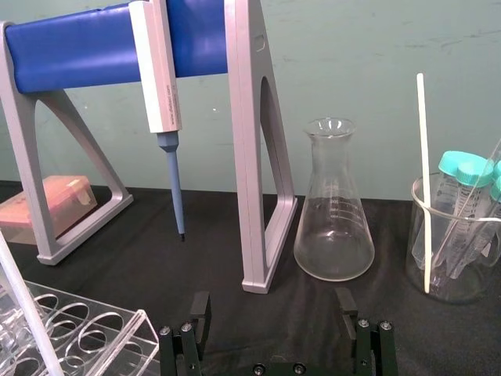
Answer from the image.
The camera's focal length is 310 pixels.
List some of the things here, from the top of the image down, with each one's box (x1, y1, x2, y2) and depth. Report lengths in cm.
- white and blue pipette: [128, 1, 185, 241]; 24.0 cm
- pipette stand: [0, 22, 133, 265]; 34.1 cm
- glass beaker: [294, 118, 375, 281]; 28.9 cm
- orange pipette tip box: [0, 175, 96, 244]; 47.3 cm
- glass beaker: [405, 178, 501, 303]; 25.6 cm
- white plastic stick: [0, 231, 64, 376]; 20.3 cm

